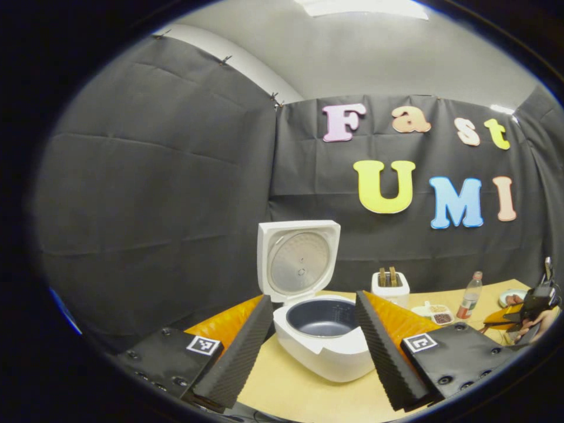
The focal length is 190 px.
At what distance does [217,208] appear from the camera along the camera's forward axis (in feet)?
3.06

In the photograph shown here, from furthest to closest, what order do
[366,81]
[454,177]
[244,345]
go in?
[366,81]
[454,177]
[244,345]

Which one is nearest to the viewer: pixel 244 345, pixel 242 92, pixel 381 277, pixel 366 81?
pixel 244 345

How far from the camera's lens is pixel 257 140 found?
4.010ft

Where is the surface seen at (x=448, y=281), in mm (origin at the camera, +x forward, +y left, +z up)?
(660, -899, -447)

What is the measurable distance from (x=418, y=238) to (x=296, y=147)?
1042 millimetres

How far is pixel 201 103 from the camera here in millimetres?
786

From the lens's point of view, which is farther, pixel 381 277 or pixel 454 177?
pixel 454 177

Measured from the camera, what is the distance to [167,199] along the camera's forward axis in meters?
0.69

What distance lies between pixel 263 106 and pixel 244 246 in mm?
1208

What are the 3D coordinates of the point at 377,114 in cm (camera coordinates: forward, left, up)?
(99.6, -61.7, 76.5)

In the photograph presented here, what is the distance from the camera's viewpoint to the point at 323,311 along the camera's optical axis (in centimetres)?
53.9

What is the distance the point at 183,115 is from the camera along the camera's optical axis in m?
0.70

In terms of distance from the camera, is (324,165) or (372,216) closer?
(372,216)

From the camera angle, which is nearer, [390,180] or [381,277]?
[381,277]

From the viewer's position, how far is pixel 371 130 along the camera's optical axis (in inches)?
39.67

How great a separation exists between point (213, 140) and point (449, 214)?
1365 millimetres

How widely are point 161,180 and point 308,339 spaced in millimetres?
806

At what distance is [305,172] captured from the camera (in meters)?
1.19

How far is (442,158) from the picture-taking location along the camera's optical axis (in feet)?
2.45

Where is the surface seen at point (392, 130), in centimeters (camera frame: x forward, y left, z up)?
(92.8, -67.3, 59.1)

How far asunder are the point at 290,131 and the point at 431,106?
1090 millimetres

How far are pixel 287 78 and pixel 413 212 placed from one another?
312.4 centimetres
